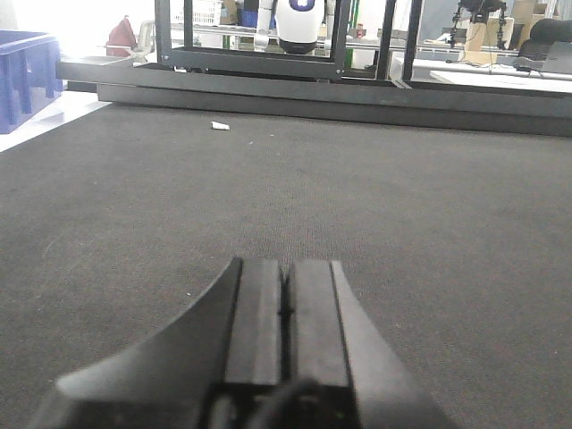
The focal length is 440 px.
Input: Point to a small white scrap, then give the depth in inches.
Output: 221,126, 33 inches
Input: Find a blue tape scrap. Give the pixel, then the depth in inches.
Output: can't see any blue tape scrap
Input: Check: the spot at pixel 444,279 nearer than 40 inches to camera?
Output: yes
